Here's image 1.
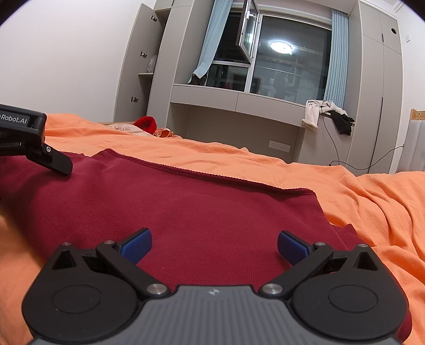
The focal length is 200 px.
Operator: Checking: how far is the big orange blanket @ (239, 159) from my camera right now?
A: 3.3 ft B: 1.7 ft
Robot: B: 1.7 ft
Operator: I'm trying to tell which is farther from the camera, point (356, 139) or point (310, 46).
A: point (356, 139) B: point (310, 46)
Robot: B: point (310, 46)
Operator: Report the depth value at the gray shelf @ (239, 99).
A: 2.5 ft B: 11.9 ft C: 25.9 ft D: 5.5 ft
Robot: D: 5.5 ft
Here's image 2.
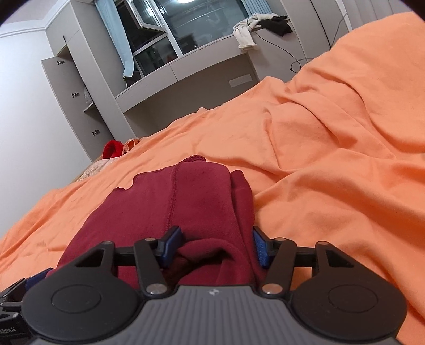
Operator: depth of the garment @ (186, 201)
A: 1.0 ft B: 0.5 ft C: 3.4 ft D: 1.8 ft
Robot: B: 0.5 ft
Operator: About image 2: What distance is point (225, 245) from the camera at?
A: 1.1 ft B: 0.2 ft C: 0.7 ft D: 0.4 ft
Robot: D: 0.4 ft
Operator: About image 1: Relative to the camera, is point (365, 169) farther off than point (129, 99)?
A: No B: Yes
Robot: A: No
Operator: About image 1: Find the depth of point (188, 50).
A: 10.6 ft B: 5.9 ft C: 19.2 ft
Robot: B: 5.9 ft
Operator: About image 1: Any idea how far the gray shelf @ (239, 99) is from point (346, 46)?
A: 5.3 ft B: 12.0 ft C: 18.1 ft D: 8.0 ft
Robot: A: 5.3 ft
